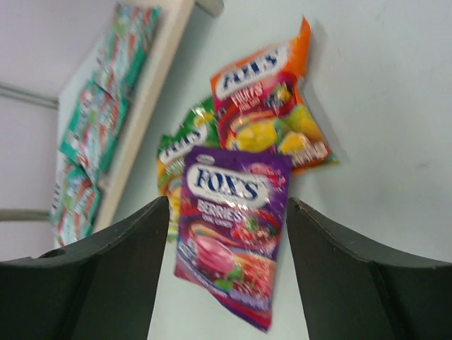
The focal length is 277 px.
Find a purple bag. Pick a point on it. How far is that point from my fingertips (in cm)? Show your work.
Where the fingertips would meet: pixel (227, 202), depth: about 14.9 cm
Purple bag: pixel (229, 234), depth: about 27.4 cm
Forward = object depth - fingertip depth = 27.4 - 14.9 = 12.5 cm
Right of the fingertips: about 0.2 cm
Down from the fingertips: about 4.6 cm
Distance = sqrt(forward^2 + right^2 + down^2) = sqrt(12.5^2 + 0.2^2 + 4.6^2) = 13.3 cm
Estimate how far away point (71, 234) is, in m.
0.412
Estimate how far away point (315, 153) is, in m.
0.231
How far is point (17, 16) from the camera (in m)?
0.602
